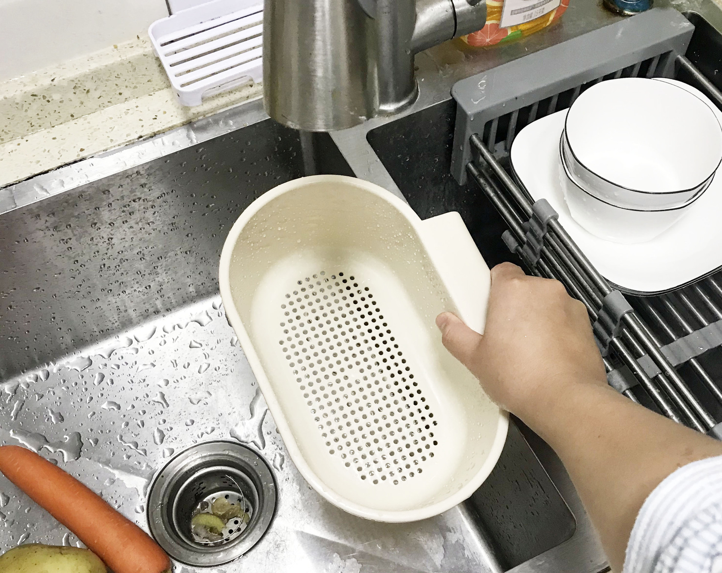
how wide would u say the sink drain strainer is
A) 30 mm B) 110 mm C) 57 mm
B
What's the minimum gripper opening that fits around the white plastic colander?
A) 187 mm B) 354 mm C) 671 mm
A
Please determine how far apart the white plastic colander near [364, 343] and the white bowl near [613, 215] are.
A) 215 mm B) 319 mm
A
